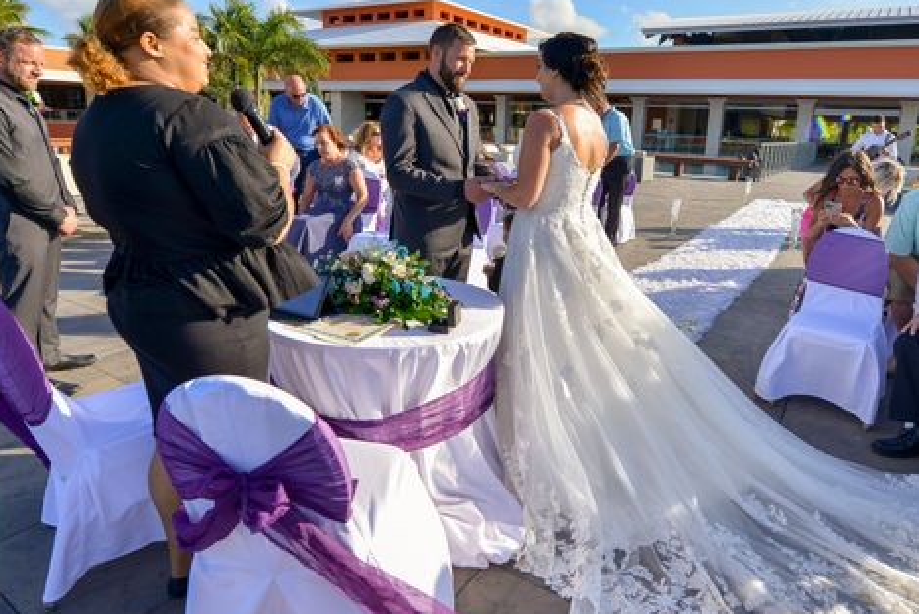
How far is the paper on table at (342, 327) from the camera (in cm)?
212.7
